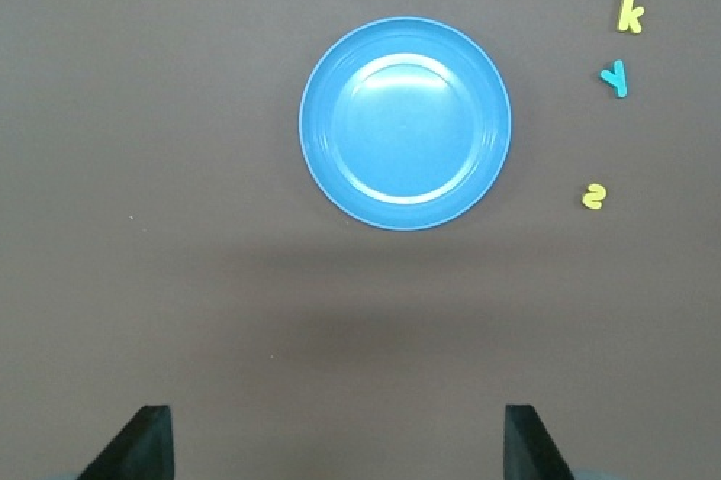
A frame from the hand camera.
Estimate the distance from the fingertips to the blue plate at [405, 105]. (in millimetres) Roughly is fine. Leave out the unit.
408
